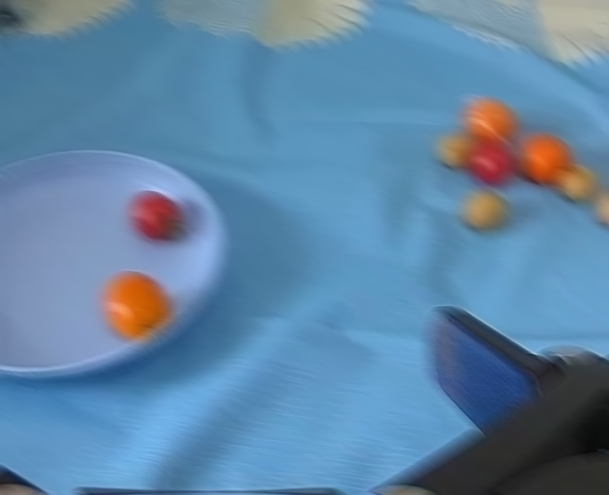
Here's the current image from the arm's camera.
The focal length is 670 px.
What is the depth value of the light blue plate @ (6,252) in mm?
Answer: 410 mm.
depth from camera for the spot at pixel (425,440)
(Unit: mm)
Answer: 324 mm.
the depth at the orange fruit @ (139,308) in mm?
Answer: 354 mm.
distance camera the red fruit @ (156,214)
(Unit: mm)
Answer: 417 mm.
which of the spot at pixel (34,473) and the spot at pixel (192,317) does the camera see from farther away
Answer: The spot at pixel (192,317).
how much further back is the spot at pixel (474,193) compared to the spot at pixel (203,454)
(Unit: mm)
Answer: 140 mm.
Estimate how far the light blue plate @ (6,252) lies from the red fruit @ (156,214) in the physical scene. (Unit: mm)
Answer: 104 mm.
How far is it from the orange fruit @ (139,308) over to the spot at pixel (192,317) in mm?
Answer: 38 mm.
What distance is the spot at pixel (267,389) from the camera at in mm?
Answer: 345 mm.
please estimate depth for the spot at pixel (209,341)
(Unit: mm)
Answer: 368 mm.
